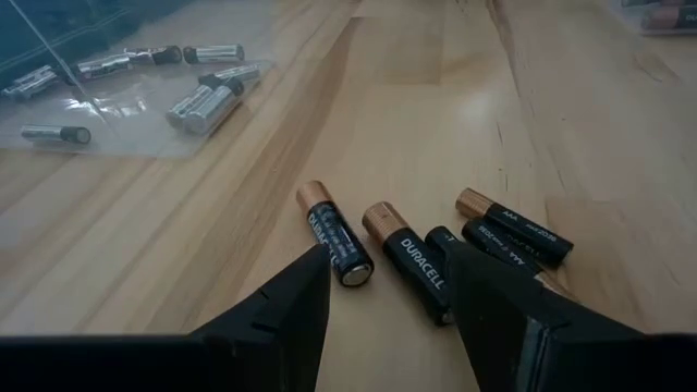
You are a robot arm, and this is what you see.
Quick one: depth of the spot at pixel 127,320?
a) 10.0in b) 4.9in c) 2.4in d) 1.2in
b)
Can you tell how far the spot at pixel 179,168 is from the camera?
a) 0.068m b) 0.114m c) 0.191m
c)
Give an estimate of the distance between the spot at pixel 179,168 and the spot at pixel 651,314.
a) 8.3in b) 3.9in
a)
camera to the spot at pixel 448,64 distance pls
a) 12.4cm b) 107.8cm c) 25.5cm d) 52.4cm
c)
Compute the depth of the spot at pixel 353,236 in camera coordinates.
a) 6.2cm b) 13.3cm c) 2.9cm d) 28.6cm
b)
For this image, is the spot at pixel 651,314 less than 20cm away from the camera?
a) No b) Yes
b)
